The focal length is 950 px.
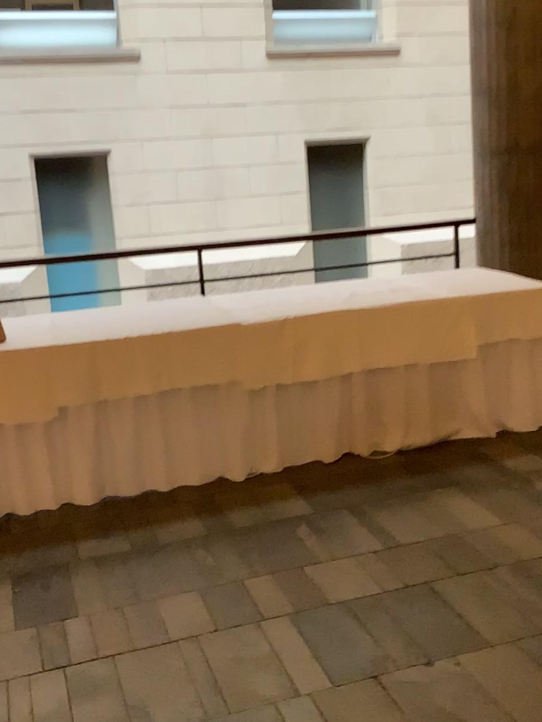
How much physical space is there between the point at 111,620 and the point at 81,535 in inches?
29.8

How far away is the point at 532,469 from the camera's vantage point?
4282 mm

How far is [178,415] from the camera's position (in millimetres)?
4346

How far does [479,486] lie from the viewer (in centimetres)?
412

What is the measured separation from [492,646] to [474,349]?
81.2 inches

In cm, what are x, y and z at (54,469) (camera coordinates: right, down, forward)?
(-94, 47, 423)

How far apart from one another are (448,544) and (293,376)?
121cm

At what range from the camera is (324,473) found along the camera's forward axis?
14.5 ft

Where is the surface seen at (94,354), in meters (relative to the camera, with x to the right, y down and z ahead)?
(-0.77, -0.03, 4.18)

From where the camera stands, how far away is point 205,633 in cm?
310

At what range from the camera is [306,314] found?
174 inches

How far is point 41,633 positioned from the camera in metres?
3.19

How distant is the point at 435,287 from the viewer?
15.6 feet

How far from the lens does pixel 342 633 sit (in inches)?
119

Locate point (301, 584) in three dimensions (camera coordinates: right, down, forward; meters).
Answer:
(0.11, 0.78, 3.37)
